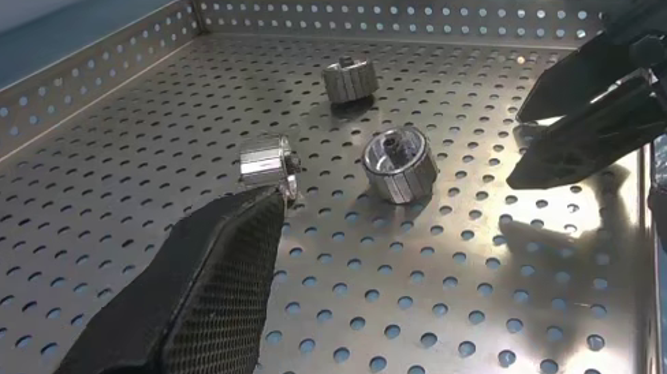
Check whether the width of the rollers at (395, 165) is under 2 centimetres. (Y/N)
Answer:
N
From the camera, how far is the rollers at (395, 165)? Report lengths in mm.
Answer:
287 millimetres
